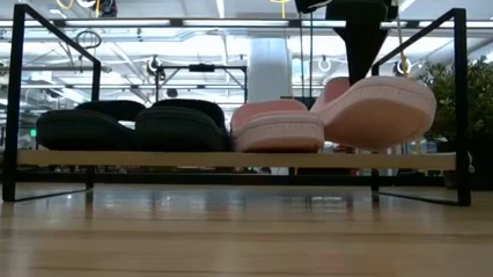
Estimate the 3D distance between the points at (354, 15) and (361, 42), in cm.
8.4
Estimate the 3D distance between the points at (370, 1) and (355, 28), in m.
0.065
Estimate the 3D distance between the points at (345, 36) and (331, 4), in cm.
7.8
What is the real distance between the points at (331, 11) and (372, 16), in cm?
3.8
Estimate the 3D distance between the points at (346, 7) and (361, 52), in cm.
9.3
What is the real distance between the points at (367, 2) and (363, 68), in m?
0.109
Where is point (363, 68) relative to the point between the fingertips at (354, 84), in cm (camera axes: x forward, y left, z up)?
-1.8, -0.5, 1.6
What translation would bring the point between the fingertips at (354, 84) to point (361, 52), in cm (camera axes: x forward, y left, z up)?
-2.5, 0.0, 3.3
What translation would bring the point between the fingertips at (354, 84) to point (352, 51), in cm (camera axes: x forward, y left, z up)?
-2.2, 1.0, 3.5
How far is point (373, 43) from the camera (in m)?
0.423
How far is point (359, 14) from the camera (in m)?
0.354
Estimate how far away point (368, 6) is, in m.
0.349
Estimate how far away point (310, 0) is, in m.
0.436
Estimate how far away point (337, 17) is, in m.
0.363
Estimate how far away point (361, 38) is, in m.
0.433
